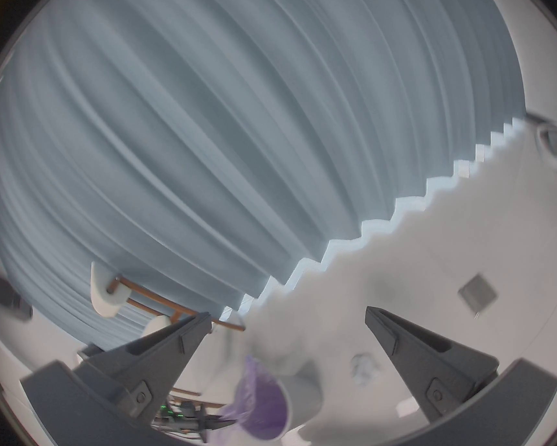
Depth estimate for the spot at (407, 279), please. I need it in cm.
It's 49.3 centimeters away.
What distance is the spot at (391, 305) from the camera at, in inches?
I'd estimate 18.8 inches.
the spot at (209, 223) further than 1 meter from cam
Nope.
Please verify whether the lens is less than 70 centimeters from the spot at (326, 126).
Yep.
